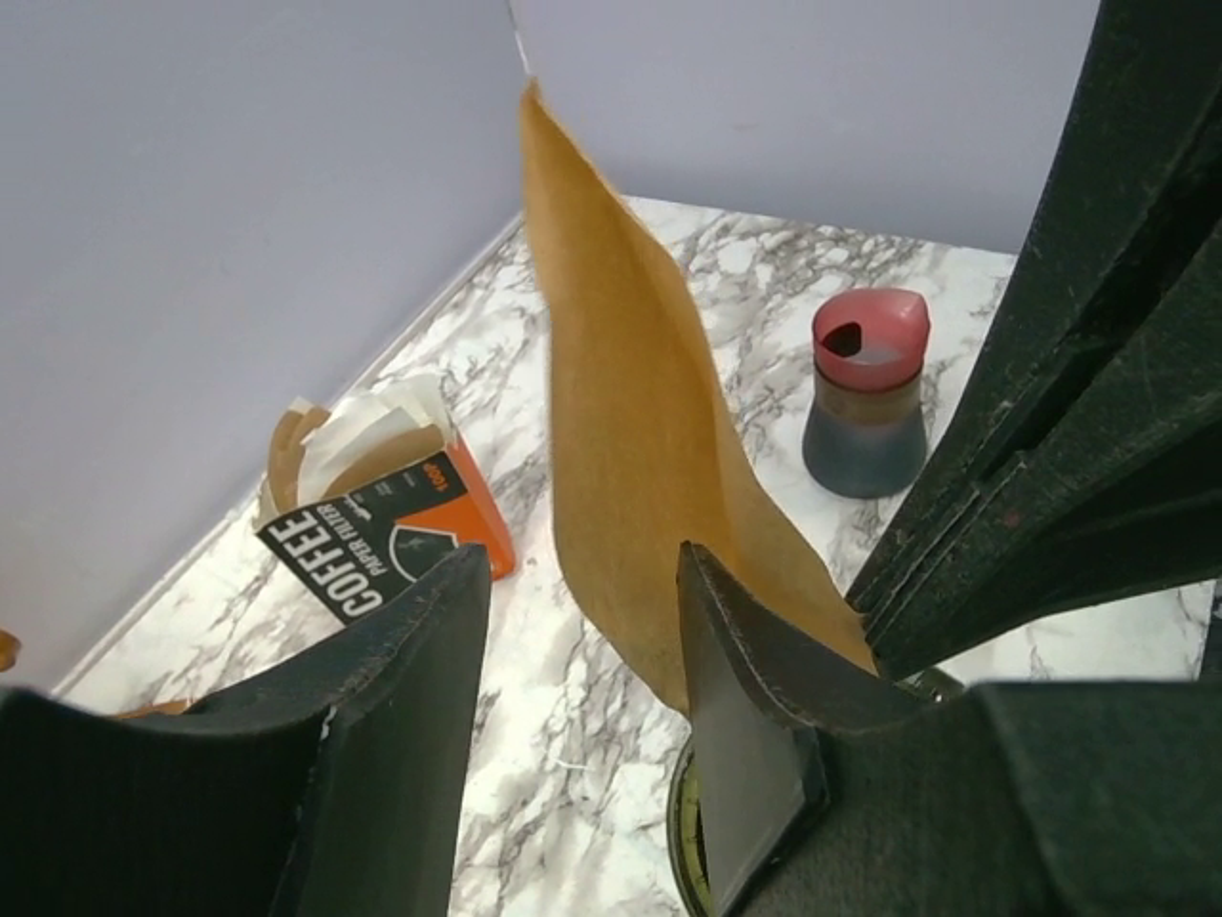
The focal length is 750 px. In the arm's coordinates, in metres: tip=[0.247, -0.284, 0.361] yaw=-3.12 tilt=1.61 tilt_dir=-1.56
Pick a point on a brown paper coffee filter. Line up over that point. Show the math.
Brown paper coffee filter: at (655, 438)
Spot straight below the gripper: (683, 793)
Offset right in the picture ≈ 0.018 m (measured in the arm's xy plane; from this camera angle, the point appears left of the landing spot)
Offset up in the picture ≈ 0.013 m
Picture right, in the arm's axes = (cos(yaw), sin(yaw)) = (cos(-3.12), sin(-3.12)) = (-1.000, -0.022)
Picture up, in the arm's axes = (-sin(yaw), cos(yaw)) = (0.022, -1.000)
Move = offset right × picture right + offset up × picture up = 0.018 × (-1.000, -0.022) + 0.013 × (0.022, -1.000) = (-0.018, -0.013) m
New position = tip + move = (0.247, -0.284) + (-0.018, -0.013) = (0.229, -0.297) m
Length of the move = √((-0.018)² + (-0.013)²) = 0.022 m
Lined up to begin with (within 0.02 m)? 0.022 ≥ 0.02, so no
